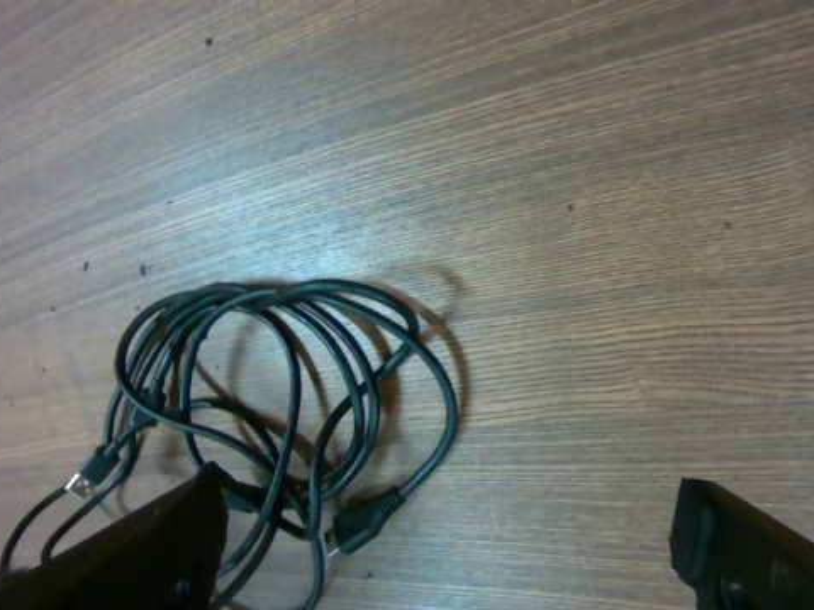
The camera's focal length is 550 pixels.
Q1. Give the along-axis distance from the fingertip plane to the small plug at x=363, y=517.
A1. 5.8 in.

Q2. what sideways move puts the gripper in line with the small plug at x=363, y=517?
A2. 2.0 in left.

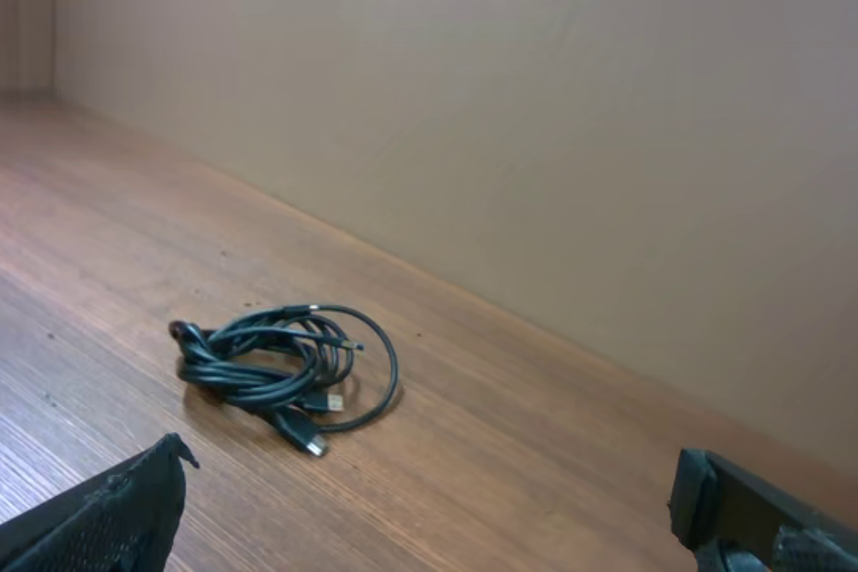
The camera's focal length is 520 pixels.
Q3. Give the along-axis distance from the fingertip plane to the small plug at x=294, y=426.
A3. 7.9 in.

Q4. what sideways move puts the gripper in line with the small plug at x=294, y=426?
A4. 3.8 in left.

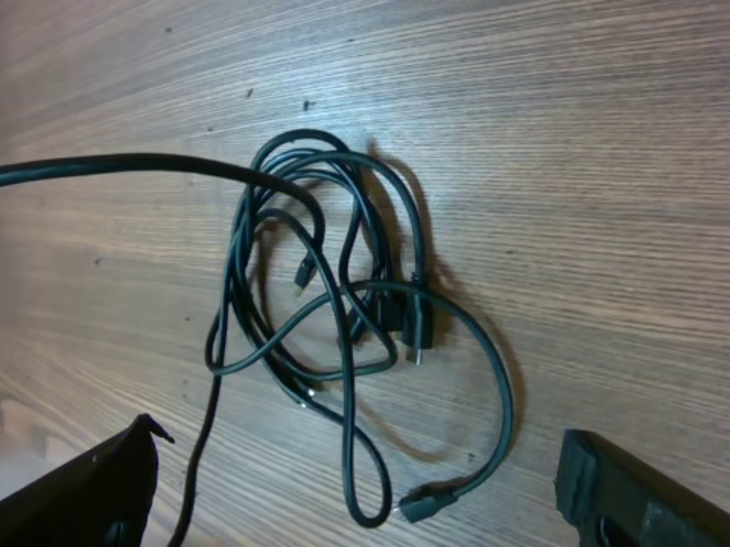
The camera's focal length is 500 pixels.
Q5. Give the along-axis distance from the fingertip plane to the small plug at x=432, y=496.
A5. 5.4 in.

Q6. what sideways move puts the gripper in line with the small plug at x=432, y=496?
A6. 1.5 in right.

